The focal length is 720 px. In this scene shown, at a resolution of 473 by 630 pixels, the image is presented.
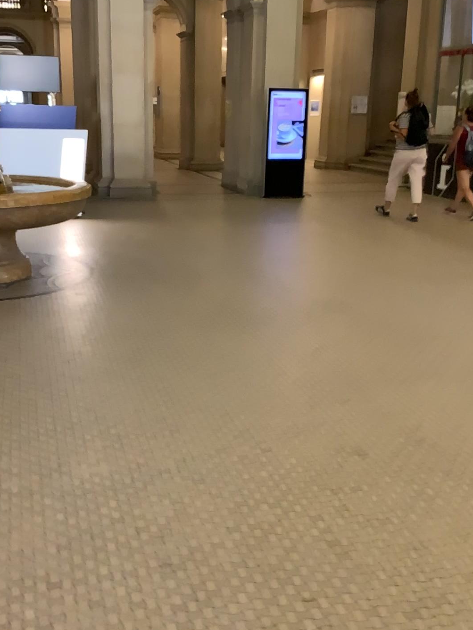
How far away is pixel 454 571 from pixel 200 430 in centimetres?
133

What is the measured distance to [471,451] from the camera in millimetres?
3191

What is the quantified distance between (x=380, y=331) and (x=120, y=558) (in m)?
2.91

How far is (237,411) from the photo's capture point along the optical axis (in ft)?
11.7

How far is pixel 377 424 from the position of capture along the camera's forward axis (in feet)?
11.3

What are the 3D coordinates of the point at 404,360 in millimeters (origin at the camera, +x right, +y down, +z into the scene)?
(997, 274, 4307)

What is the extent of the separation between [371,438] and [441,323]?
1992 mm

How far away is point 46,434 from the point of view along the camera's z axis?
10.6 ft

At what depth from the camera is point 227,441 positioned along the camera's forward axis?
3.23 meters

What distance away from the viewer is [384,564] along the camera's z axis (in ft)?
7.84

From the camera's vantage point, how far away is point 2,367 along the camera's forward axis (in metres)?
4.04

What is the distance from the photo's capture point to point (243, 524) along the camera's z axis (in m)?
2.59

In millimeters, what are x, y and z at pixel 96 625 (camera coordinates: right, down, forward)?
(-402, 893, 2071)

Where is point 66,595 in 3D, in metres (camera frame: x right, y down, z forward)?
(-0.52, 0.85, 2.19)

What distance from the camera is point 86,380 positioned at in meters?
3.89
